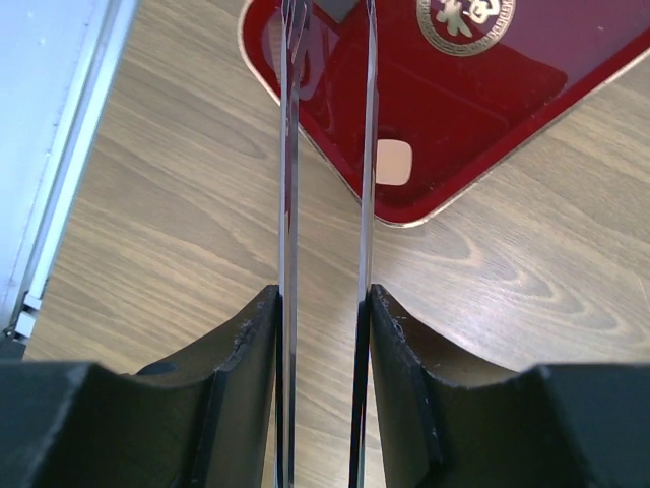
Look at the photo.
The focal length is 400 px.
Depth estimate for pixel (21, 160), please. 29.0 centimetres.
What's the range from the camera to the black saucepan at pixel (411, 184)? There isn't a black saucepan in this view.
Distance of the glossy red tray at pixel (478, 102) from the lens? 24.6 centimetres.
